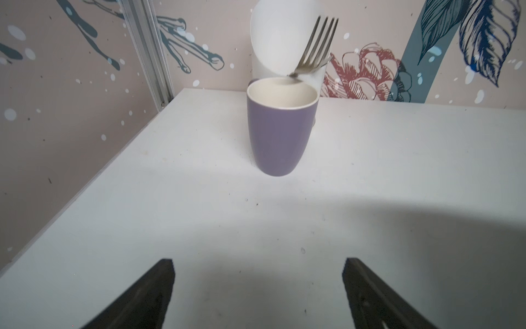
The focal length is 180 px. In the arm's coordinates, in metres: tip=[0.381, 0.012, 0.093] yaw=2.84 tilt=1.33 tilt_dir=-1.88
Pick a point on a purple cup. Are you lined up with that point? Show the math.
Purple cup: at (280, 133)
Going straight down, the gripper lands at: (258, 310)
Gap right in the picture ≈ 0.022 m
Gap up in the picture ≈ 0.130 m
Picture right, in the arm's axes = (cos(yaw), sin(yaw)) = (cos(2.84), sin(2.84)) = (-0.955, 0.297)
Picture up, in the arm's axes = (-sin(yaw), cos(yaw)) = (-0.297, -0.955)
Move = gap right * picture right + gap up * picture up = 0.022 * (-0.955, 0.297) + 0.130 * (-0.297, -0.955) = (-0.060, -0.118) m
New position = tip + move = (0.381, 0.012) + (-0.060, -0.118) = (0.321, -0.106) m
Distance to move = sqrt((-0.060)^2 + (-0.118)^2) = 0.132 m
Lined up (within 0.02 m)? 0.132 >= 0.02, so no
